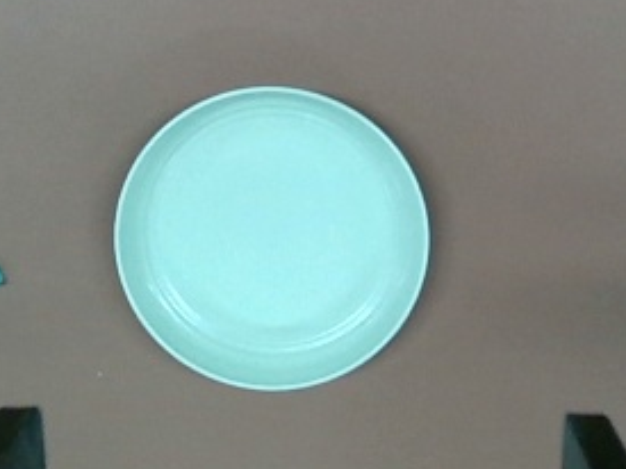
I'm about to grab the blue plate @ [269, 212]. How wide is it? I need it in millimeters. 198 millimeters
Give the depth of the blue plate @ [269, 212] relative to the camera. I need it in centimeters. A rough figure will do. 57 centimeters
